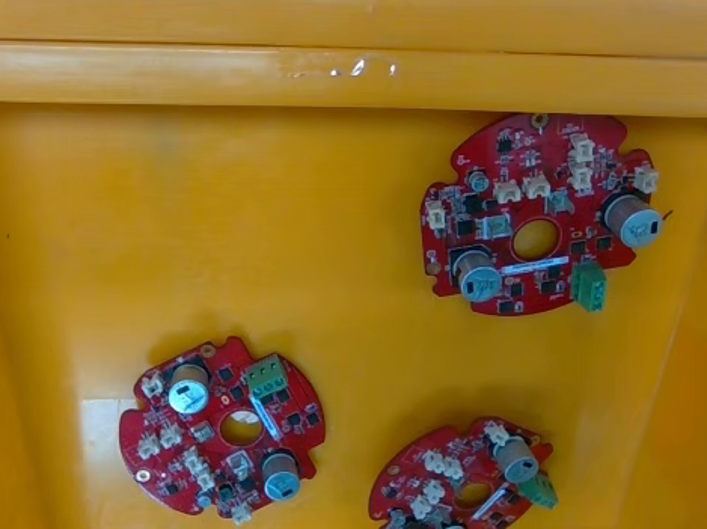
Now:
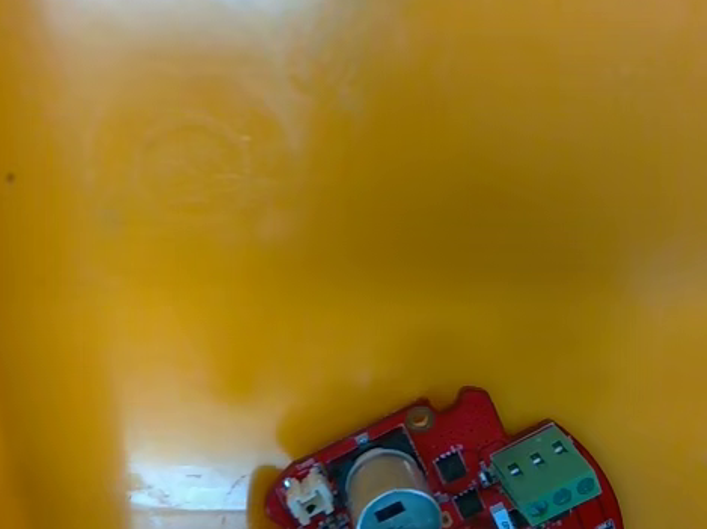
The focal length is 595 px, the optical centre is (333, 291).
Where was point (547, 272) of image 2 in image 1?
[265, 283]
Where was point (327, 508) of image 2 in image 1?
[159, 391]
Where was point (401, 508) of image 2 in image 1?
[188, 389]
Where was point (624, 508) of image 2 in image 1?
[321, 397]
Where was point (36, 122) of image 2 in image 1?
[20, 213]
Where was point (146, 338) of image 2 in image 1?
[76, 311]
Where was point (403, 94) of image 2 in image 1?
[188, 205]
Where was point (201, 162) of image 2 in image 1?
[98, 232]
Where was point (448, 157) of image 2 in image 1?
[212, 232]
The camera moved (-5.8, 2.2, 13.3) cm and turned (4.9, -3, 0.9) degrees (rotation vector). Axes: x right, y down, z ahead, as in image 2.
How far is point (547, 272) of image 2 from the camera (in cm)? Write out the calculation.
In image 1: (265, 283)
Lens distortion: small
With the camera's turn undone = (265, 283) rotated by (-4.9, 3, -0.9) degrees = (297, 335)
Shift in x = 297 - 547 = -250 px
Pixels from centre = 297 - 333 = -36 px
Depth = (focal length * move right - pixels from centre * move ahead) / shift = (595 * (-5.8) - (-36) * 13.3) / (-250) = (-3451 - (-478.8)) / (-250) = -2972.2 / (-250) = 11.9 cm
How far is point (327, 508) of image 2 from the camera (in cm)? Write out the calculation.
In image 1: (159, 391)
Lens distortion: small
With the camera's turn undone = (159, 391) rotated by (-4.9, 3, -0.9) degrees = (191, 445)
Shift in x = 191 - 327 = -136 px
Pixels from centre = 191 - 333 = -142 px
Depth = (focal length * move right - pixels from centre * move ahead) / shift = (595 * (-5.8) - (-142) * 13.3) / (-136) = (-3451 - (-1888.6)) / (-136) = -1562.4 / (-136) = 11.5 cm
